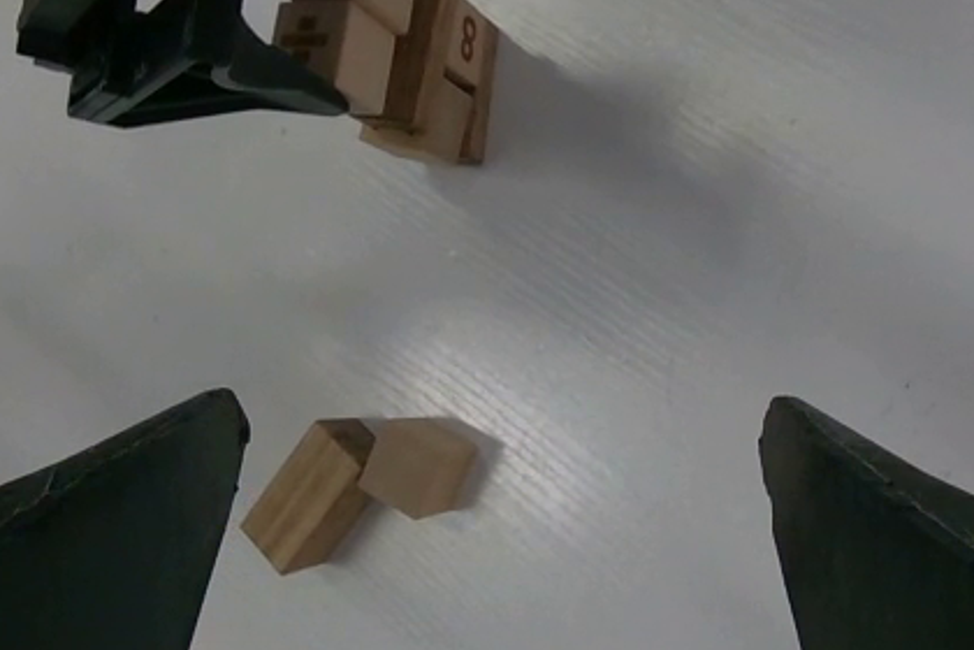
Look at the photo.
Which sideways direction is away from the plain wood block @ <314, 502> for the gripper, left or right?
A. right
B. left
A
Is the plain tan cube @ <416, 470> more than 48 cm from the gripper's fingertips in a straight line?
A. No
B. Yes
A
